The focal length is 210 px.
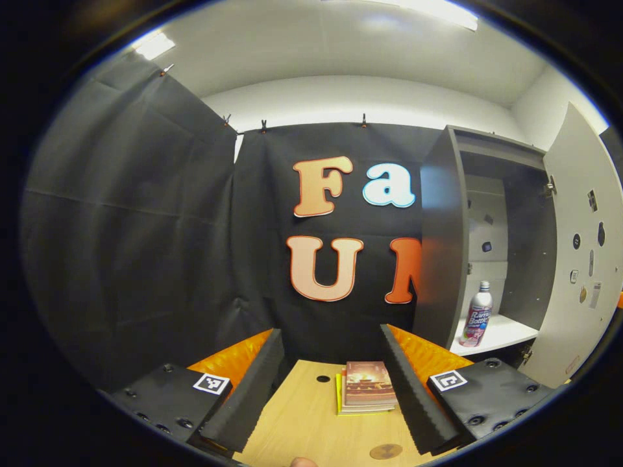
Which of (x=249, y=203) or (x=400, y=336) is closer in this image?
(x=400, y=336)

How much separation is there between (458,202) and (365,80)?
1.879 m

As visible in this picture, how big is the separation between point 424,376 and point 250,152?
3.916 feet

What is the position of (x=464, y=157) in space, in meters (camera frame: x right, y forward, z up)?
(0.434, 0.440, 0.253)

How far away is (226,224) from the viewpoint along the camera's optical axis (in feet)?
3.059

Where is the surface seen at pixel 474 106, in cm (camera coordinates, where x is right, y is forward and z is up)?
(148.4, 111.1, 138.4)

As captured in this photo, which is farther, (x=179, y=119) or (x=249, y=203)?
(x=249, y=203)

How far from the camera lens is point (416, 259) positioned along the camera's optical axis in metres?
0.772

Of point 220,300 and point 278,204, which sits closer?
point 220,300

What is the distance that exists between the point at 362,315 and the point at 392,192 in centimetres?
63.0

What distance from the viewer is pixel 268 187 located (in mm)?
1014

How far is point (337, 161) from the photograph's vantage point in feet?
3.072

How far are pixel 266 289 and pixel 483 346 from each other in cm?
93.7

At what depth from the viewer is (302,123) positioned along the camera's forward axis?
108.0 centimetres

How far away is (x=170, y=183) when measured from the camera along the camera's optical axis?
60.4 cm

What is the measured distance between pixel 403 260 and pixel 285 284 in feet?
1.806

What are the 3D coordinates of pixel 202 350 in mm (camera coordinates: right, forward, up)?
(-465, 643, -542)

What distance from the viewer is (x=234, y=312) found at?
86.9 centimetres

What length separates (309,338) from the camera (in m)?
0.895

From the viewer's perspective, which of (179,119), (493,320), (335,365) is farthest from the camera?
(335,365)

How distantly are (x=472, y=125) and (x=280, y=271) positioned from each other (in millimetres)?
1903

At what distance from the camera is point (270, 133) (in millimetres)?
1062

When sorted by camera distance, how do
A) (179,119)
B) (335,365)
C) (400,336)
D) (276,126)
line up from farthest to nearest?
(276,126)
(335,365)
(179,119)
(400,336)
